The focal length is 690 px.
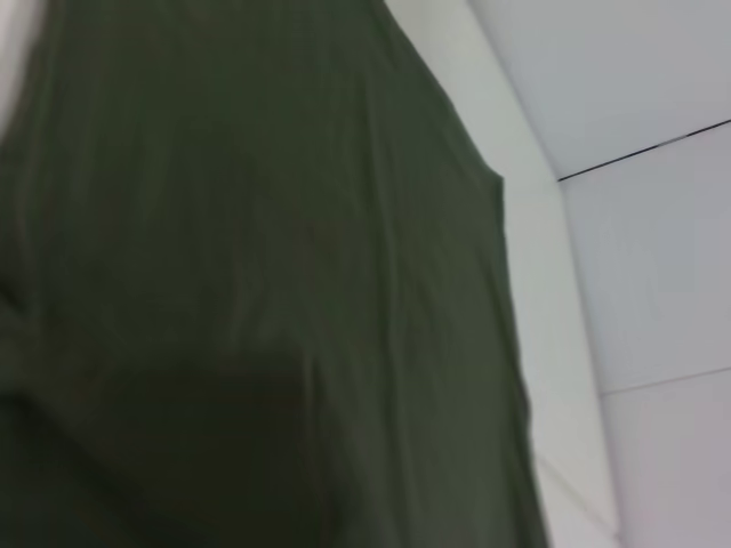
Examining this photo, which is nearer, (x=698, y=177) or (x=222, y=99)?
(x=222, y=99)

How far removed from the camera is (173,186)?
0.283 metres

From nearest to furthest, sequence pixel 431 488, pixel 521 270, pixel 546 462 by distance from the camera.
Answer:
pixel 431 488, pixel 546 462, pixel 521 270

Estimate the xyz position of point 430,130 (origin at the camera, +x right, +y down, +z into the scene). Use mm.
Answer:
(61, -125, 590)

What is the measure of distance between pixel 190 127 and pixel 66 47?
6.1cm

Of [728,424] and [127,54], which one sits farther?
[728,424]

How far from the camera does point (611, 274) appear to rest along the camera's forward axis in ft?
3.260

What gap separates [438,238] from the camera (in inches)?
21.03

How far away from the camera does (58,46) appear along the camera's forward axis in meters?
0.252

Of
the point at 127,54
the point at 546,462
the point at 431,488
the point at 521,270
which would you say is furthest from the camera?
the point at 521,270

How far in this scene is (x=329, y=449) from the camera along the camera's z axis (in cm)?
32.7

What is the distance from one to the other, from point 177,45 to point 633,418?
2.527 ft

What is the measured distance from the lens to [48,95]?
0.241m

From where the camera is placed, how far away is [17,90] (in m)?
0.231

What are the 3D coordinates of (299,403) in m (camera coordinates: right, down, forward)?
(-0.026, 0.057, 0.317)

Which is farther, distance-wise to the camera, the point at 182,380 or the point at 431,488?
the point at 431,488

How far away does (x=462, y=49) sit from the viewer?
79.4cm

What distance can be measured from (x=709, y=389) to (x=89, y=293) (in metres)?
0.824

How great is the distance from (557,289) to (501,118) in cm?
22.9

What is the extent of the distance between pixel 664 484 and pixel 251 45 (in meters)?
0.725

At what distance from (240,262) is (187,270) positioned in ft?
0.115

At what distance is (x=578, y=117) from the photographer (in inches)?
39.84

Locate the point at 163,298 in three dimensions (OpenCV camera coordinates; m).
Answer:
(-0.072, 0.007, 0.261)
